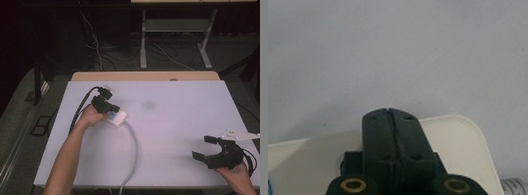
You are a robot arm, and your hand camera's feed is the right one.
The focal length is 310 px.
Q1. If I'm looking through this camera, how far away is the power strip at (271, 174)? Report lengths in cm. Roughly is fine.
A1. 9cm

Q2. how far away is the spot at pixel (376, 89) from the camera in this shot
Report lengths in cm. Roughly is fine.
A2. 15cm

Q3. From this vantage point, how far off is the spot at pixel (360, 182)? Report lengths in cm. Roughly is fine.
A3. 7cm

Q4. Straight-line distance, the spot at pixel (338, 93) to the power strip at (271, 174)? Report lengths in cm. Roughly is fine.
A4. 6cm

Q5. In this picture, how far from the camera is the spot at pixel (338, 93)? Report lengths in cm. Roughly is fine.
A5. 15cm

Q6. From this vantage point, how far off is the spot at pixel (514, 170)? Report lengths in cm. Roughly is fine.
A6. 16cm

Q7. Say which is more distant from the camera: the spot at pixel (295, 127) or the spot at pixel (474, 10).
A7. the spot at pixel (474, 10)

